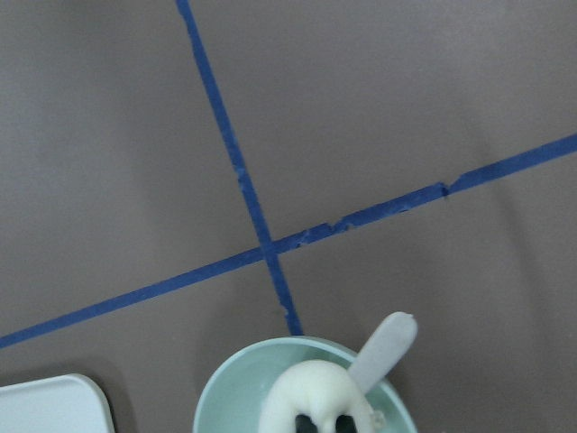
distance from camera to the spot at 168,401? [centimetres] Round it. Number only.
33
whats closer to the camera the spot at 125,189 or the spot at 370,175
spot at 370,175
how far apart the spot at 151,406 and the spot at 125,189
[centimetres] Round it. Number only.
18
